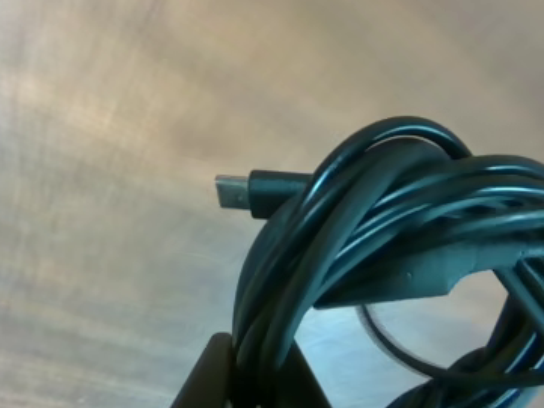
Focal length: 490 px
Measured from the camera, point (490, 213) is 10.4 cm away.
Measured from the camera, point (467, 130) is 29.3 cm away.
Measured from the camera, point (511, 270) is 11.3 cm away.
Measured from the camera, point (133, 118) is 19.4 cm away.
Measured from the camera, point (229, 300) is 22.1 cm away.
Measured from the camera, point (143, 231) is 19.9 cm away.
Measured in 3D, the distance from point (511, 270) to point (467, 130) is 19.9 cm.
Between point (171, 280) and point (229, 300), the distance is 3.0 cm.
